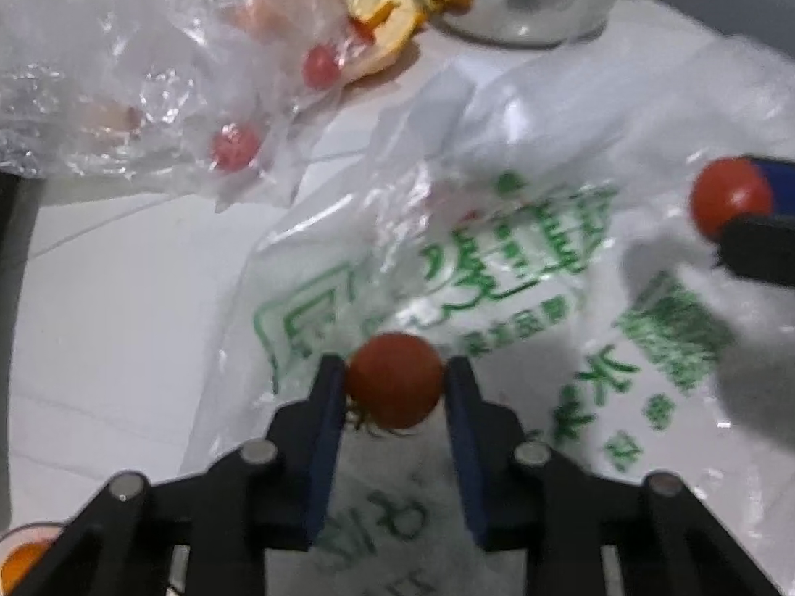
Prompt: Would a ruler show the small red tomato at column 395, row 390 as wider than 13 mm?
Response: yes

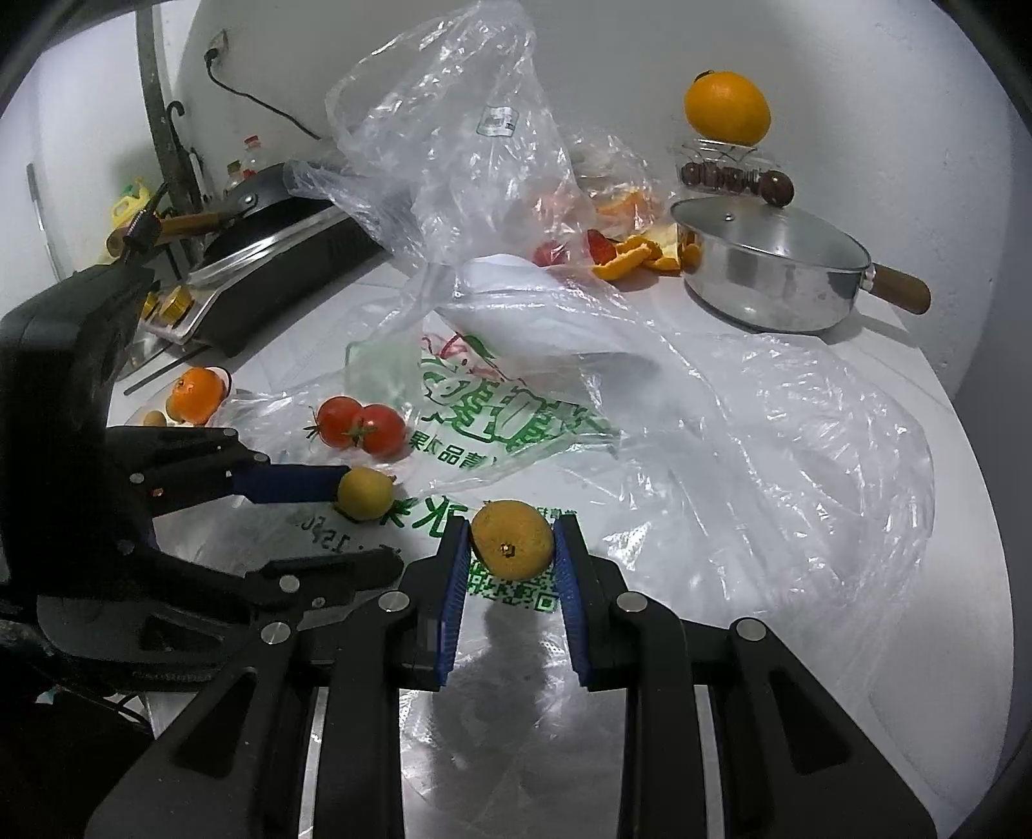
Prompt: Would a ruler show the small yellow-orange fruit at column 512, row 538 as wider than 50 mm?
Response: no

